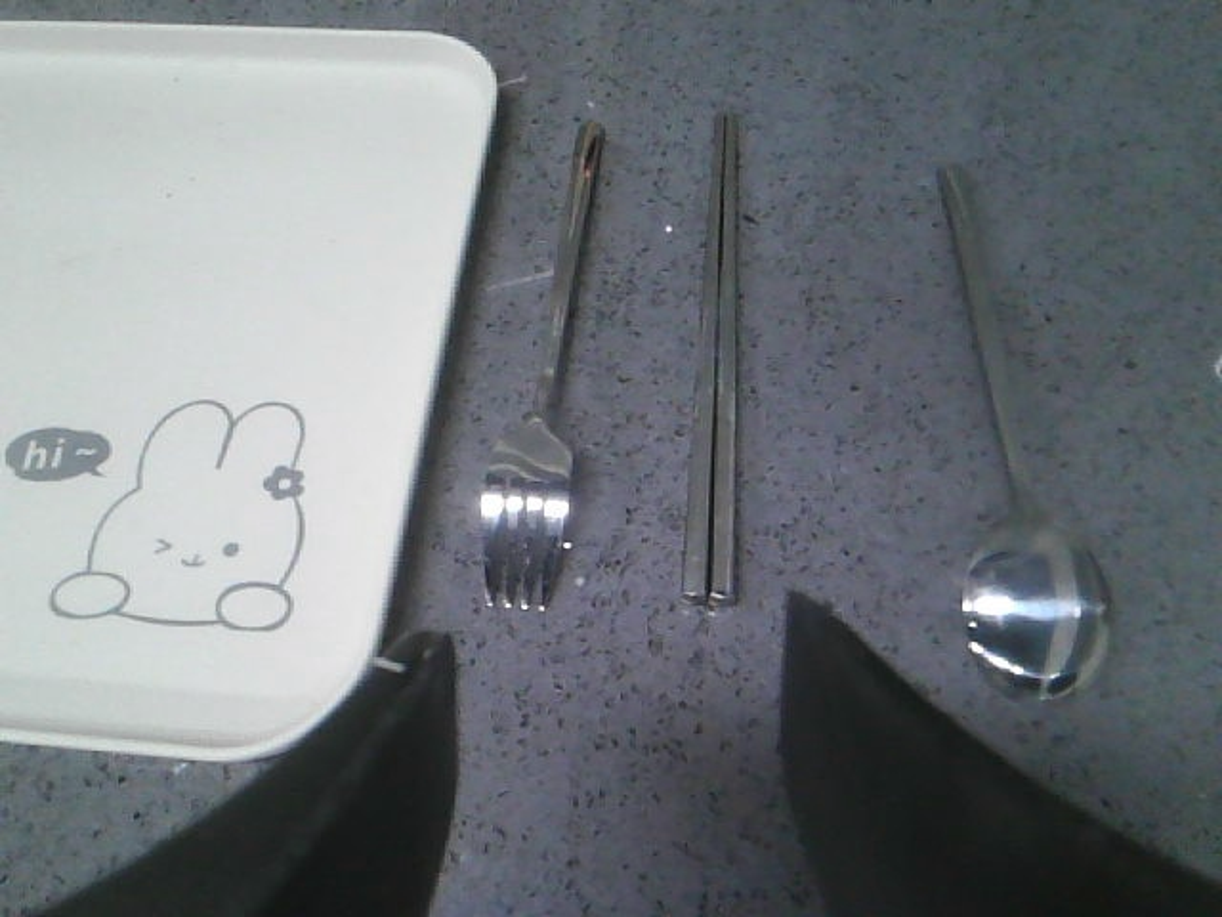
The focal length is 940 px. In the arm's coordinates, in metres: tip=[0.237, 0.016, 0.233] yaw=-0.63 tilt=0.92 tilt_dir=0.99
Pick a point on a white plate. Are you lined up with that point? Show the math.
White plate: pixel (235, 205)
Spot straight below the gripper: (665, 852)
Error right in the picture ≈ -0.140 m
Error up in the picture ≈ 0.209 m
Picture right, in the arm's axes = (cos(yaw), sin(yaw)) = (cos(-0.63), sin(-0.63)) = (0.808, -0.589)
Picture up, in the arm's axes = (-sin(yaw), cos(yaw)) = (0.589, 0.808)
Move = error right × picture right + error up × picture up = -0.140 × (0.808, -0.589) + 0.209 × (0.589, 0.808) = (0.010, 0.251) m
Target = tip + move = (0.237, 0.016) + (0.010, 0.251) = (0.247, 0.267) m
Distance to move = √(0.010² + 0.251²) = 0.251 m
Lined up (within 0.02 m)? 0.251 ≥ 0.02, so no
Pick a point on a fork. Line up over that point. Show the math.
Fork: pixel (527, 478)
Spot straight below the gripper: (665, 852)
Error right in the picture ≈ -0.034 m
Error up in the picture ≈ 0.096 m
Picture right, in the arm's axes = (cos(yaw), sin(yaw)) = (cos(-0.63), sin(-0.63)) = (0.808, -0.589)
Picture up, in the arm's axes = (-sin(yaw), cos(yaw)) = (0.589, 0.808)
Move = error right × picture right + error up × picture up = -0.034 × (0.808, -0.589) + 0.096 × (0.589, 0.808) = (0.029, 0.098) m
Target = tip + move = (0.237, 0.016) + (0.029, 0.098) = (0.266, 0.114) m
Distance to move = √(0.029² + 0.098²) = 0.102 m
Lined up before moving (within 0.02 m)? 0.102 ≥ 0.02, so no
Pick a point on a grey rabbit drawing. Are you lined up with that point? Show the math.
Grey rabbit drawing: pixel (197, 545)
Spot straight below the gripper: (665, 852)
Error right in the picture ≈ -0.127 m
Error up in the picture ≈ 0.081 m
Picture right, in the arm's axes = (cos(yaw), sin(yaw)) = (cos(-0.63), sin(-0.63)) = (0.808, -0.589)
Picture up, in the arm's axes = (-sin(yaw), cos(yaw)) = (0.589, 0.808)
Move = error right × picture right + error up × picture up = -0.127 × (0.808, -0.589) + 0.081 × (0.589, 0.808) = (-0.055, 0.140) m
Target = tip + move = (0.237, 0.016) + (-0.055, 0.140) = (0.182, 0.156) m
Distance to move = √((-0.055)² + 0.140²) = 0.150 m
Lined up (within 0.02 m)? 0.150 ≥ 0.02, so no
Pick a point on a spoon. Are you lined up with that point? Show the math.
Spoon: pixel (1033, 591)
Spot straight below the gripper: (665, 852)
Error right in the picture ≈ 0.099 m
Error up in the picture ≈ 0.061 m
Picture right, in the arm's axes = (cos(yaw), sin(yaw)) = (cos(-0.63), sin(-0.63)) = (0.808, -0.589)
Picture up, in the arm's axes = (-sin(yaw), cos(yaw)) = (0.589, 0.808)
Move = error right × picture right + error up × picture up = 0.099 × (0.808, -0.589) + 0.061 × (0.589, 0.808) = (0.116, -0.009) m
Target = tip + move = (0.237, 0.016) + (0.116, -0.009) = (0.353, 0.007) m
Distance to move = √(0.116² + (-0.009)²) = 0.116 m
Lined up (within 0.02 m)? 0.116 ≥ 0.02, so no
